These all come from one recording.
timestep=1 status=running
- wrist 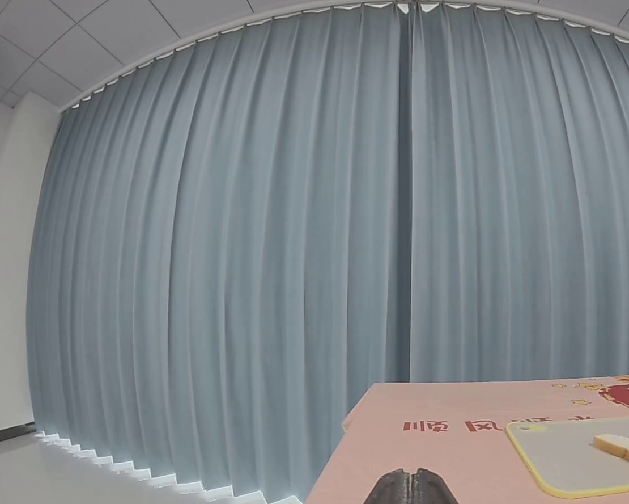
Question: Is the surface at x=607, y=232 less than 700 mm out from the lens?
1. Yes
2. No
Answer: 2. No

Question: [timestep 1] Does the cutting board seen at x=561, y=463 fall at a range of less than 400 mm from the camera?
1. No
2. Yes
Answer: 2. Yes

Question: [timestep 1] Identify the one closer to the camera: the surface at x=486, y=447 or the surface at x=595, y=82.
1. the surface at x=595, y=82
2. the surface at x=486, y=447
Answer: 2. the surface at x=486, y=447

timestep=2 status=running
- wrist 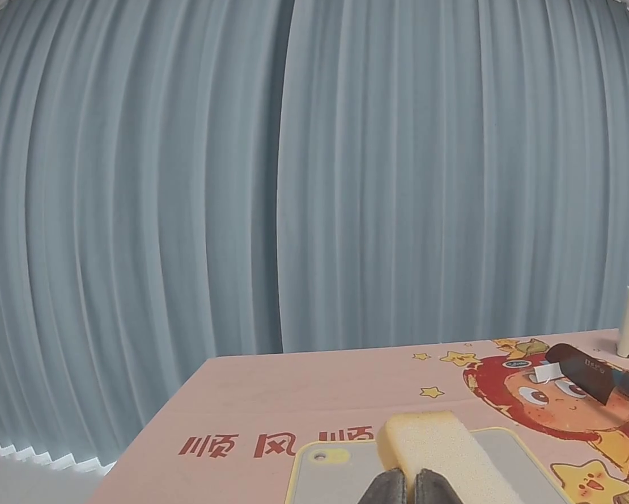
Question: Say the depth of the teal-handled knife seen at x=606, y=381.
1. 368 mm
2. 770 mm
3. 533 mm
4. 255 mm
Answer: 4. 255 mm

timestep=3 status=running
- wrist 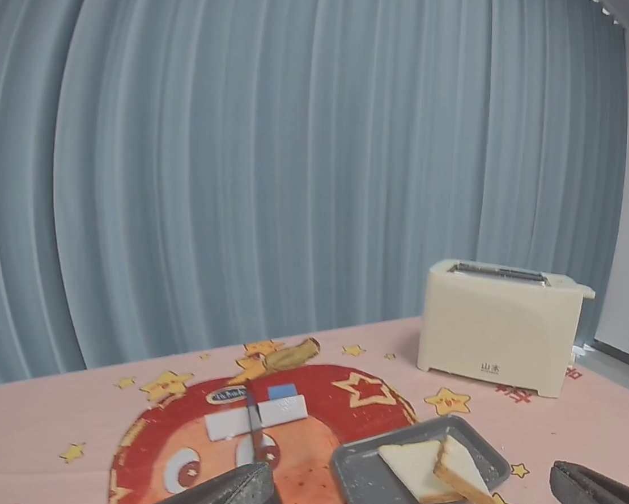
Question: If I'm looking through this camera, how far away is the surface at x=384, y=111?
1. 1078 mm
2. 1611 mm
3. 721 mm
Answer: 1. 1078 mm

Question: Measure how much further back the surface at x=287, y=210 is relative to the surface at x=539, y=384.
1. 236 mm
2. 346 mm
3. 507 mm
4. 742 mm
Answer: 4. 742 mm

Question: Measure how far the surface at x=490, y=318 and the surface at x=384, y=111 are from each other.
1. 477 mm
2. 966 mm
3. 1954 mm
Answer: 2. 966 mm

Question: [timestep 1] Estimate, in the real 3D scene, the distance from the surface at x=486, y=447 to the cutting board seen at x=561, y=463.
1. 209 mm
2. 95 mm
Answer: 2. 95 mm

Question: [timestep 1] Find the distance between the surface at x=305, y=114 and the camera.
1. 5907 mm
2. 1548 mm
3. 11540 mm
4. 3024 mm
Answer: 2. 1548 mm

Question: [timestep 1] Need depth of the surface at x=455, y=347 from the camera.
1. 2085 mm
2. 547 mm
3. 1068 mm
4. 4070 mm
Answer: 3. 1068 mm

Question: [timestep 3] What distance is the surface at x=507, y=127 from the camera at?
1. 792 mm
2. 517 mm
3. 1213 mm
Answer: 3. 1213 mm

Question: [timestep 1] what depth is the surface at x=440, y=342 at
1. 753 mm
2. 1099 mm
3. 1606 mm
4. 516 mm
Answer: 2. 1099 mm

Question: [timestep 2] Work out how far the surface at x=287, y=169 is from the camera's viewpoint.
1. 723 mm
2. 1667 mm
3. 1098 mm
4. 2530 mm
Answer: 3. 1098 mm

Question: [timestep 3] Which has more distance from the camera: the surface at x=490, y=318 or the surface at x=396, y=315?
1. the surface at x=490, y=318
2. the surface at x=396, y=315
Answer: 2. the surface at x=396, y=315

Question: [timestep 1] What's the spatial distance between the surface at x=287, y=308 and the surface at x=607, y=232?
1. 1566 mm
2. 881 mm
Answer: 1. 1566 mm

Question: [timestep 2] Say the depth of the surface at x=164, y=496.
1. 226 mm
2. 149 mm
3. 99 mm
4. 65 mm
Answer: 1. 226 mm

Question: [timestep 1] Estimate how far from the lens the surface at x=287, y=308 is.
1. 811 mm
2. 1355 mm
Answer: 2. 1355 mm

